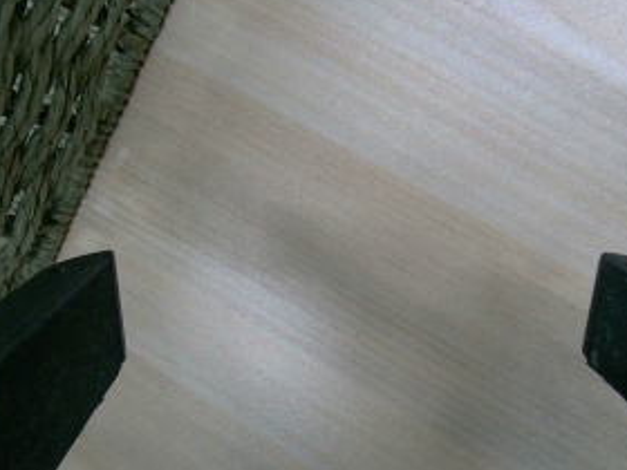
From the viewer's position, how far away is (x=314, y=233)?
0.431 ft

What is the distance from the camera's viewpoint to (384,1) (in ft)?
0.40

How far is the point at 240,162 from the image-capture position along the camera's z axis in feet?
0.44

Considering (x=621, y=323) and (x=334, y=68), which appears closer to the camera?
(x=621, y=323)

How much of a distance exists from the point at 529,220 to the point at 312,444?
8.5cm

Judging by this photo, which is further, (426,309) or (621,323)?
(426,309)

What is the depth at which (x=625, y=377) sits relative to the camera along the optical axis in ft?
0.27

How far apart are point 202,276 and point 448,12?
9.5 cm

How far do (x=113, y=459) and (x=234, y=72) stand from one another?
124mm

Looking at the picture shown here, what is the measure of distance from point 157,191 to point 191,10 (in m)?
0.05

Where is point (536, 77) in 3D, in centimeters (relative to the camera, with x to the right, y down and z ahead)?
(5.3, -3.8, 11.7)

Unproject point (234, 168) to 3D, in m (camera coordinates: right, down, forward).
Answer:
(-0.022, -0.018, 0.134)

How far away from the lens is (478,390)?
12.8 cm

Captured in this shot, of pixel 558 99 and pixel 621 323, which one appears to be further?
pixel 558 99

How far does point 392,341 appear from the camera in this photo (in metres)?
0.13

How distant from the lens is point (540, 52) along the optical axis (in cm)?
11.6

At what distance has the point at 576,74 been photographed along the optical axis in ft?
0.38

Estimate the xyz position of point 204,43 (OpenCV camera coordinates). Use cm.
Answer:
(-2.9, -5.2, 13.2)

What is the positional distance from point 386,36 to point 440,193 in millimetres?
42

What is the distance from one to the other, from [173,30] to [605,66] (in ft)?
0.36

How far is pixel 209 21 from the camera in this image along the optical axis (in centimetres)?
13.1
